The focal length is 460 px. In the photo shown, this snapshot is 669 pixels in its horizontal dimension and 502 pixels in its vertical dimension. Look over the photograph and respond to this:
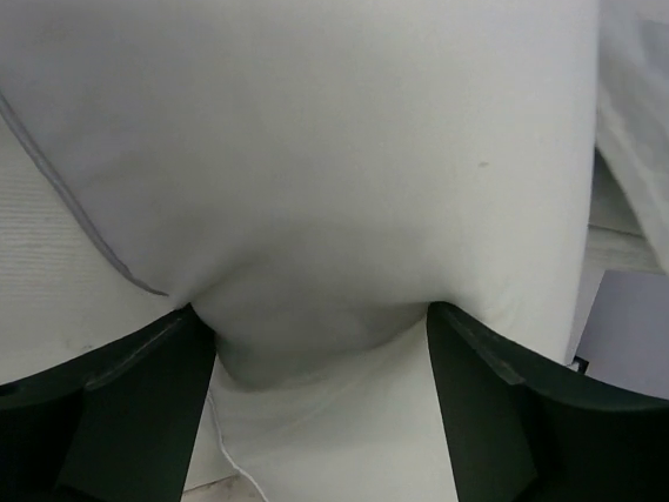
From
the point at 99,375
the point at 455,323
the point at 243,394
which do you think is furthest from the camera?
the point at 243,394

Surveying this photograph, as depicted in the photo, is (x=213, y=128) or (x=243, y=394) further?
(x=243, y=394)

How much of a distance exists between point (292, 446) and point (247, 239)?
0.09 meters

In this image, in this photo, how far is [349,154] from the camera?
133 millimetres

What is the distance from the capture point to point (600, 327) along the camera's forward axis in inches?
33.26

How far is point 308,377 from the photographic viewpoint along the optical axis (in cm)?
16.3

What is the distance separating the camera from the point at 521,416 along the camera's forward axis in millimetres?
74

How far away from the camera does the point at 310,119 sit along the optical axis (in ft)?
0.43

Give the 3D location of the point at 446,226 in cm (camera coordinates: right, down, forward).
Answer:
(3.6, -0.8, 14.6)

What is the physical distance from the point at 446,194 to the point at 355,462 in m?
0.11

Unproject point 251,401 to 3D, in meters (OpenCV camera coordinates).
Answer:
(-0.030, 0.055, 0.167)

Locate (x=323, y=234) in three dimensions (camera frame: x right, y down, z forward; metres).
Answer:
(-0.003, -0.005, 0.135)

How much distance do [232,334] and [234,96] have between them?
72 millimetres

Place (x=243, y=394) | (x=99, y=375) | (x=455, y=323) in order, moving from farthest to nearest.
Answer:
1. (x=243, y=394)
2. (x=455, y=323)
3. (x=99, y=375)

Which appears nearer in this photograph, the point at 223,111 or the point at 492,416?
the point at 492,416

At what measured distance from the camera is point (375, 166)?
0.14m

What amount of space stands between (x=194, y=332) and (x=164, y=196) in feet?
0.14

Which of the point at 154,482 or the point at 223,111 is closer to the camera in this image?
the point at 154,482

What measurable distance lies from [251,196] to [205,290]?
1.29 inches

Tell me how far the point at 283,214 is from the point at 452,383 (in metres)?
0.07

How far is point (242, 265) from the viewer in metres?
0.14

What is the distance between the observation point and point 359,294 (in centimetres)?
14.4

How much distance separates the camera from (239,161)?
133 millimetres
